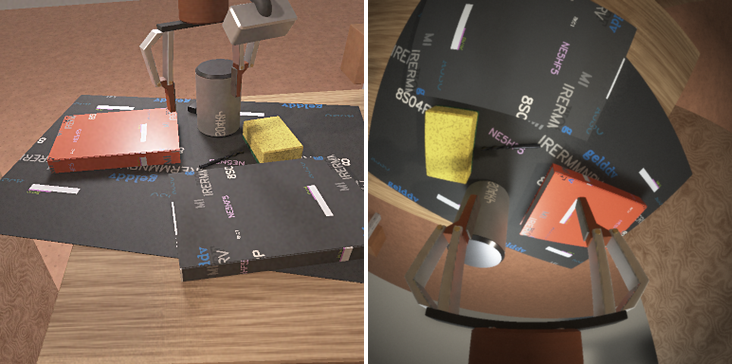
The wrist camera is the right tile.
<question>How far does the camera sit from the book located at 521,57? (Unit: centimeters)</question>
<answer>14.6 centimeters</answer>
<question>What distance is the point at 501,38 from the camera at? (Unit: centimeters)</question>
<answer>13.0 centimeters</answer>
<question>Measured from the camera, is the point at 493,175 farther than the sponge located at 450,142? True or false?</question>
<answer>true</answer>
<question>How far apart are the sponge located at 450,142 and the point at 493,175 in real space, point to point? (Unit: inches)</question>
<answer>3.4 inches</answer>
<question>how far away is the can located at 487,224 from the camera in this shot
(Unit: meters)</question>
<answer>0.185 meters</answer>
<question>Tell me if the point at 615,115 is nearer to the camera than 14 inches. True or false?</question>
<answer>true</answer>
